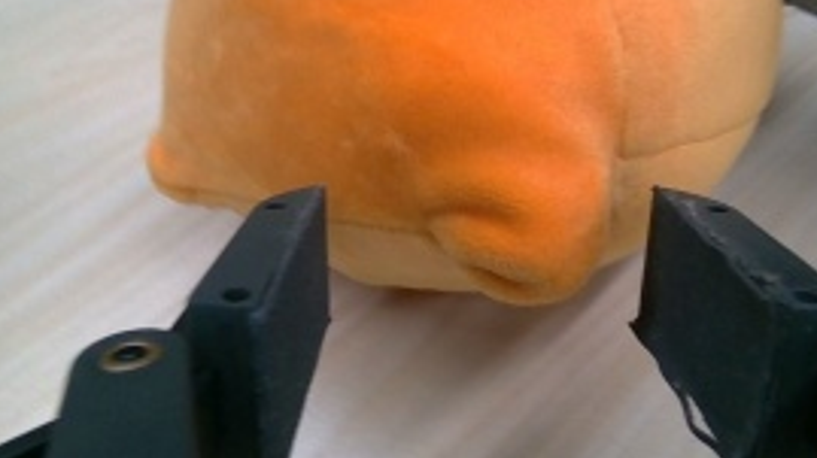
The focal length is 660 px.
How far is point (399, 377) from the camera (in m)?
0.154
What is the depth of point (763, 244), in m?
0.083
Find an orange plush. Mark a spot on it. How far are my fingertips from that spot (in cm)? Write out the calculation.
Where the fingertips would meet: pixel (487, 250), depth ≈ 11.4 cm
Orange plush: pixel (472, 25), depth ≈ 11.2 cm
Forward = object depth - fingertip depth = 11.2 - 11.4 = -0.2 cm
Right of the fingertips ≈ -0.3 cm
Down from the fingertips ≈ -3.8 cm
Total distance = √(forward² + right² + down²) = √((-0.2)² + (-0.3)² + (-3.8)²) = 3.8 cm
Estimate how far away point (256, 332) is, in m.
0.071
